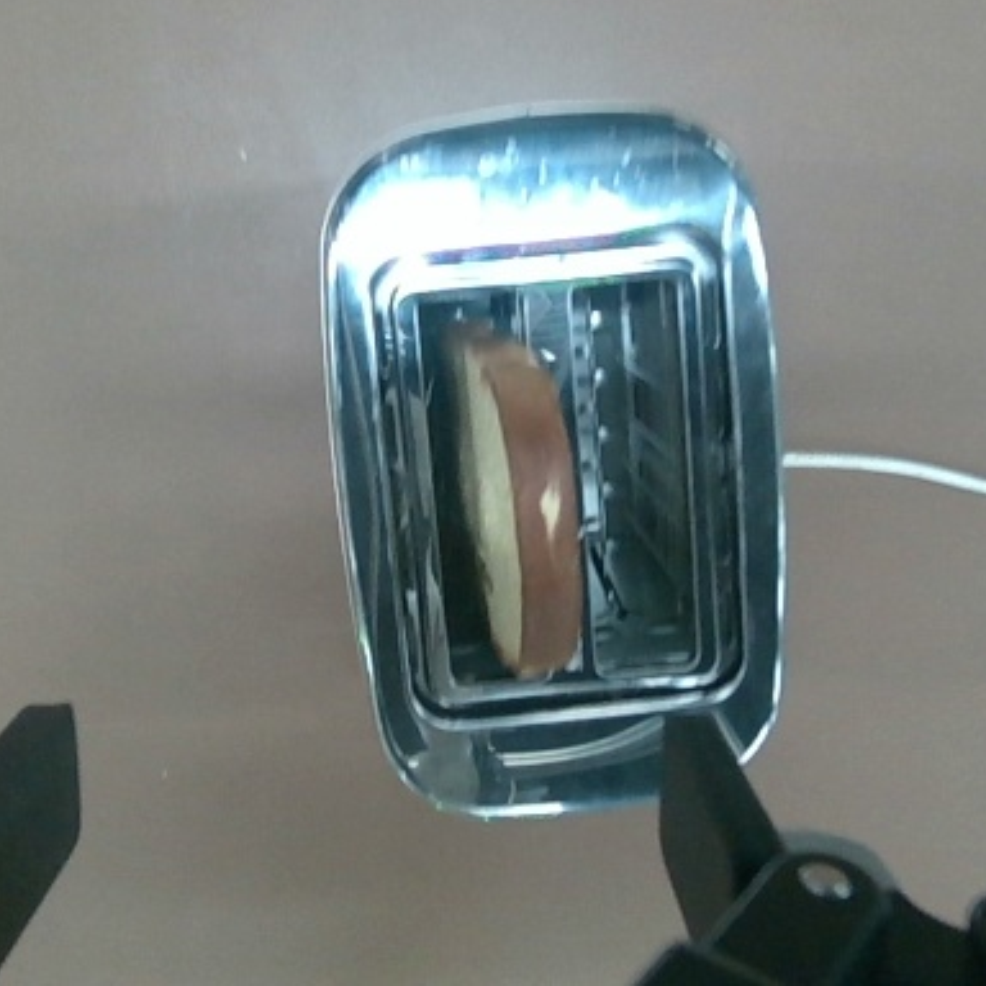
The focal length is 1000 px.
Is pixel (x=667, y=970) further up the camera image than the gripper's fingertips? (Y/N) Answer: N
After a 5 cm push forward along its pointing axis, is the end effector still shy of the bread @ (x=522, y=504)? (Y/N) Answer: Y
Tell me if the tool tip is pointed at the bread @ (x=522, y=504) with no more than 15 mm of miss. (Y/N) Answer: N
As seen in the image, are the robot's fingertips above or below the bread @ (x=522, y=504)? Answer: below
